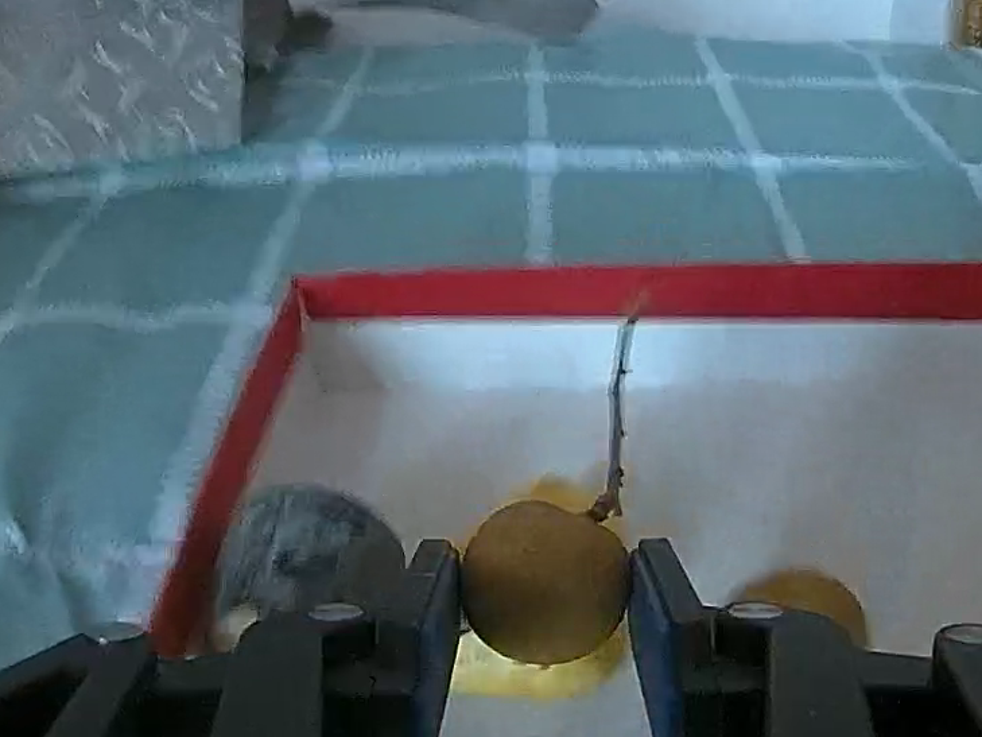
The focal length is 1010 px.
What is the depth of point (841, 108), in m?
0.46
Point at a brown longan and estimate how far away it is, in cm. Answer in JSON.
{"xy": [547, 596], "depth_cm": 13.7}
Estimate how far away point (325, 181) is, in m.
0.39
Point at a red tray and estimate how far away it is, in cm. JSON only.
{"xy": [823, 290], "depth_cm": 26.5}
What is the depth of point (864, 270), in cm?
26.3
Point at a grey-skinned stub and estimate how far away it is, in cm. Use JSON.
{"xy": [305, 546], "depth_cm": 17.8}
